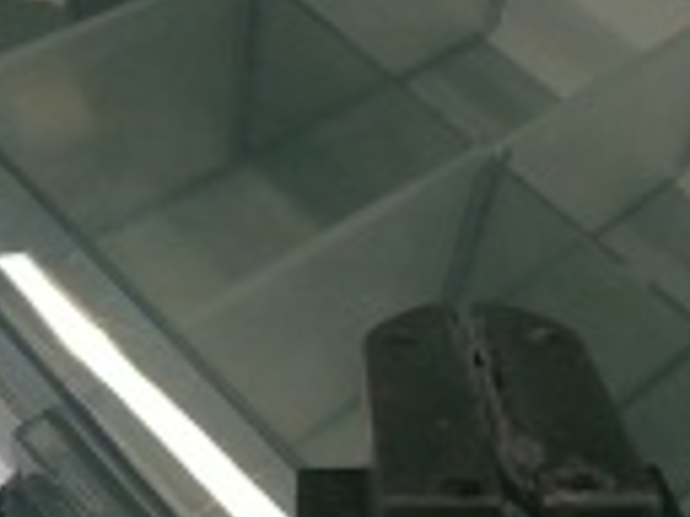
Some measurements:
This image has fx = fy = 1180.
Q: what depth is the spot at pixel (649, 390) at
In cm, please.
A: 13.2 cm
Q: Any idea how far the spot at pixel (61, 250) is from the spot at pixel (444, 331), in cm?
A: 5.0 cm
Q: What's the depth of the spot at pixel (557, 191) in this frame, in cm?
A: 16.9 cm
Q: Give me the depth of the spot at pixel (61, 250). In cm, please.
A: 13.3 cm
Q: What's the distance to the spot at pixel (444, 331) from the camera position, in cm?
A: 10.5 cm
Q: How far is the spot at pixel (218, 336) from where the picture was taken, in cm?
A: 11.9 cm
Q: Give an estimate of the distance between the spot at pixel (649, 390) and the spot at pixel (557, 191). In cm, please.
A: 4.5 cm
Q: What is the distance between the camera and the spot at pixel (649, 175), in cm?
A: 19.2 cm
